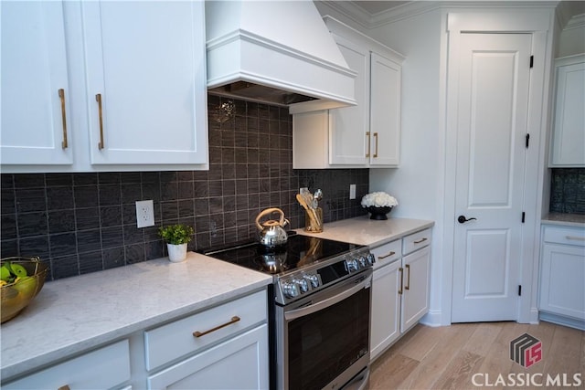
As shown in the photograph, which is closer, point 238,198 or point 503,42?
point 238,198

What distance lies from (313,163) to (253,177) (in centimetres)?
42

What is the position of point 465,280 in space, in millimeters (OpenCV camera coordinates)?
(1427, 708, 2752)

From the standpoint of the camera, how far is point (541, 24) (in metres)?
2.55

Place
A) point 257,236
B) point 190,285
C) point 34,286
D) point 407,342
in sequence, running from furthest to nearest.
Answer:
point 407,342
point 257,236
point 190,285
point 34,286

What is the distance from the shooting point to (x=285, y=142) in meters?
2.30

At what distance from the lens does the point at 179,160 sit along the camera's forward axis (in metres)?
1.37

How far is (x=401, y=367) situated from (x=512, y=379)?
663mm

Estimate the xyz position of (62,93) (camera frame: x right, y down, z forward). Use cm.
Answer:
(-72, -32, 105)

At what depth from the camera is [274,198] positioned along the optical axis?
2.25 m

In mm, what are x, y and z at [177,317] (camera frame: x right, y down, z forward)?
(-382, 407, 1111)

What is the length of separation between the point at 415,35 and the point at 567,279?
7.59 ft

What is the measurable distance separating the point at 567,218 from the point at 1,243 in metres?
3.64

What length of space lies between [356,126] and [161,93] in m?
1.44

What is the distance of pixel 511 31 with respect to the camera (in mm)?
2574

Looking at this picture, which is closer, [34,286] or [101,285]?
[34,286]

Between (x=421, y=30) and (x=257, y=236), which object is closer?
(x=257, y=236)

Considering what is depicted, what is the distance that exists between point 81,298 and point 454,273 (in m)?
2.60

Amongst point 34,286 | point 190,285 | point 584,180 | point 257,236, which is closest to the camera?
point 34,286

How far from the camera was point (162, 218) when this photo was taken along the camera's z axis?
1.68 metres

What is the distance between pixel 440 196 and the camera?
2.69 m

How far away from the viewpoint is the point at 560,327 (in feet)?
8.93

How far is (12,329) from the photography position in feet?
3.10
